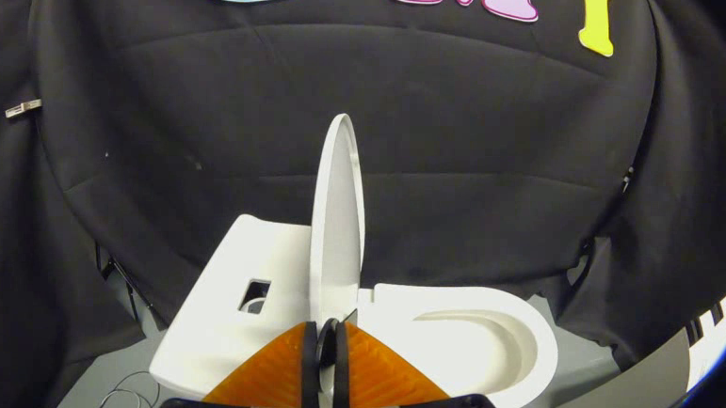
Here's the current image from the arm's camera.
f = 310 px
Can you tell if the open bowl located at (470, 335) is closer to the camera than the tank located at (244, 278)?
no
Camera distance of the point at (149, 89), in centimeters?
around 55.6 cm
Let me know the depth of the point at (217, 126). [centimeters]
around 64.6 cm
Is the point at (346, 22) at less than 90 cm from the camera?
yes
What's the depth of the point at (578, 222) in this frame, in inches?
around 37.0 in
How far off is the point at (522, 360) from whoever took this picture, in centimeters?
around 53.3 cm
